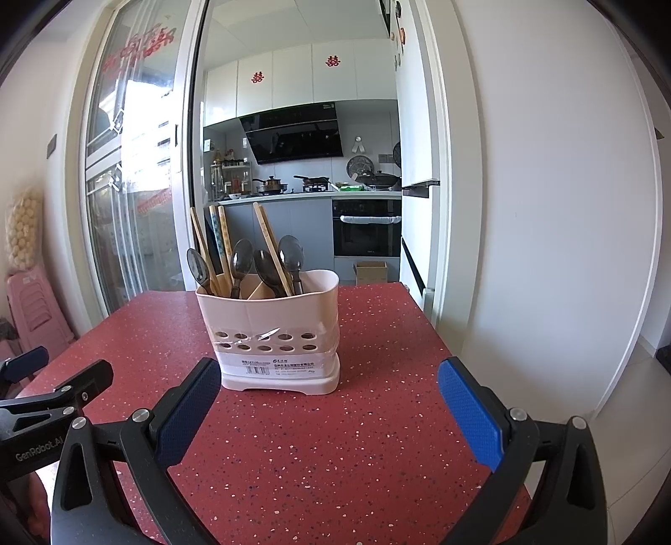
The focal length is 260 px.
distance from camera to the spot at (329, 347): 11 inches
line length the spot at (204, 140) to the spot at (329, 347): 103 inches
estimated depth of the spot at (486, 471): 6 inches
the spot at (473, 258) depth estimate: 18 inches
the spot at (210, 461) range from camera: 7 inches
